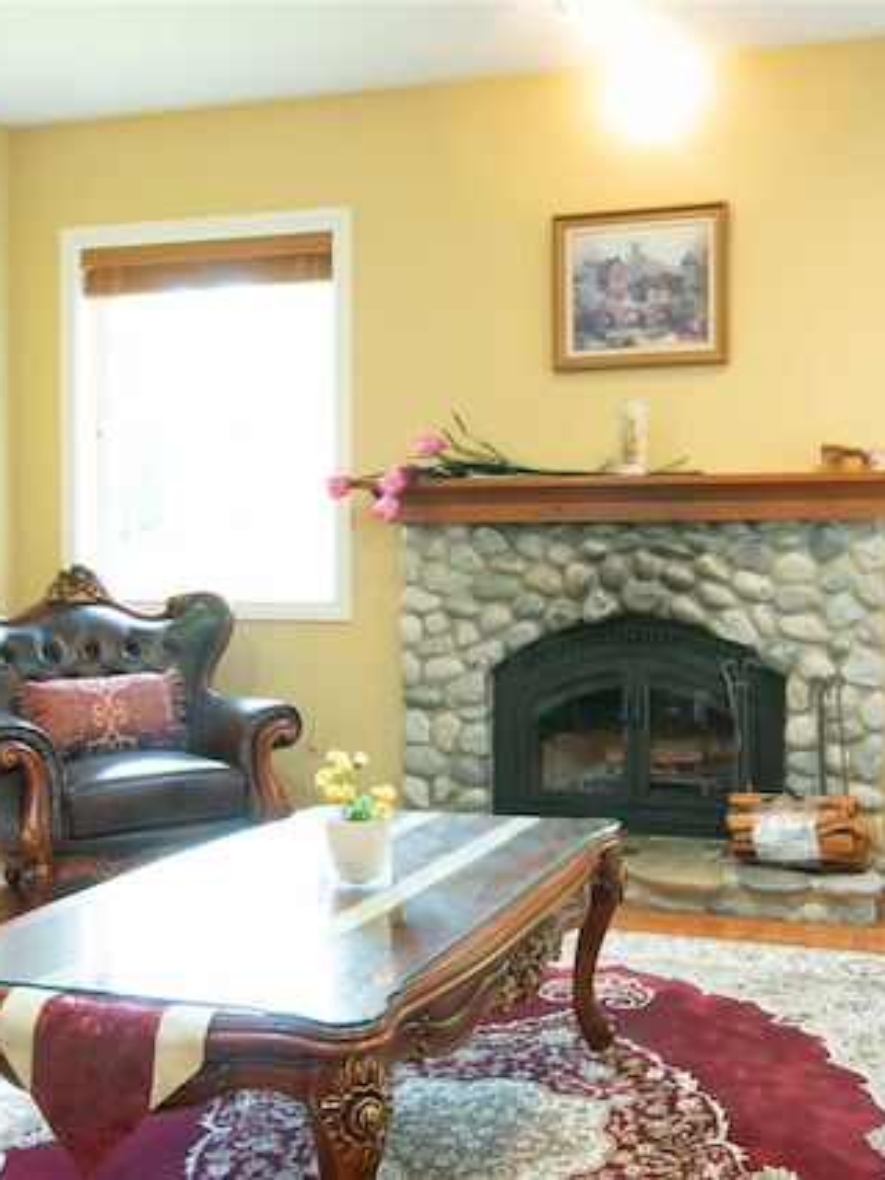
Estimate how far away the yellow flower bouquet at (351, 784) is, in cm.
240.6
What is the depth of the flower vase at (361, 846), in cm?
241.0
